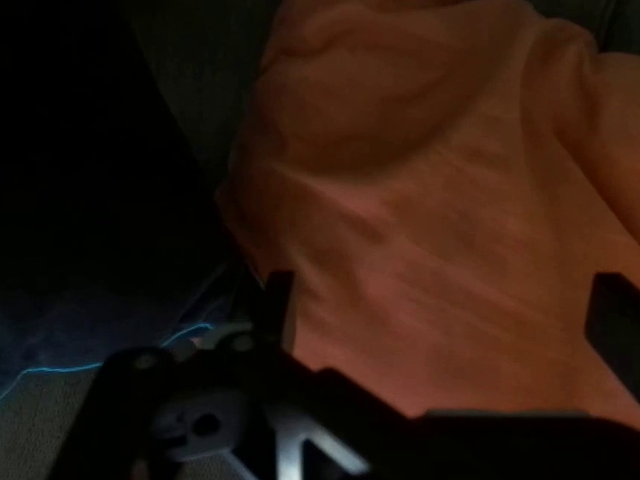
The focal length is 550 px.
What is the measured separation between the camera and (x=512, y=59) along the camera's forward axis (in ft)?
1.12

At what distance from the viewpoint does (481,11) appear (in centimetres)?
38.6

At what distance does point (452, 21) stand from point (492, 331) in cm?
22.3

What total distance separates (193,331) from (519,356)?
7.80 inches

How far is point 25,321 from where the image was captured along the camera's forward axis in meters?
0.28

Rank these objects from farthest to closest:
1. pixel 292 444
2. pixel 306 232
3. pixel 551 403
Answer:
pixel 306 232
pixel 551 403
pixel 292 444

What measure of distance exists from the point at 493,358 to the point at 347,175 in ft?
0.44

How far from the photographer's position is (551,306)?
29.0cm

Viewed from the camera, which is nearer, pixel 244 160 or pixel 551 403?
pixel 551 403

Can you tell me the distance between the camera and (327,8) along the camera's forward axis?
1.267 feet

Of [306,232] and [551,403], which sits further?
[306,232]

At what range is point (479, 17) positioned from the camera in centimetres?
38.3

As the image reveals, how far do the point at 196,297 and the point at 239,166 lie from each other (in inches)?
4.52

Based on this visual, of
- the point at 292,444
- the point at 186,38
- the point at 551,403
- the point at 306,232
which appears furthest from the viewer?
the point at 186,38

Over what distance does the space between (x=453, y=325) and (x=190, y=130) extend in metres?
0.33

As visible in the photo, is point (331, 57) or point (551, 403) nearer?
point (551, 403)

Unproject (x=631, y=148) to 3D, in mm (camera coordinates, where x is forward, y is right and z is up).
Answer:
(319, 186, 54)

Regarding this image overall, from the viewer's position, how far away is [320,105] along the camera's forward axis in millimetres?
373

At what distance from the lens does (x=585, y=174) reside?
1.065 ft

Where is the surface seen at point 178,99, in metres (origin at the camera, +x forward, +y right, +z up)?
(0.500, -0.129, 0.128)

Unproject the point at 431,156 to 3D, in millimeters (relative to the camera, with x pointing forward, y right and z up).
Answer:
(310, 64, 48)

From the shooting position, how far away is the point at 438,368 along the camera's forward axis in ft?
0.99

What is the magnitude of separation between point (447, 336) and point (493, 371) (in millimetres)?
30
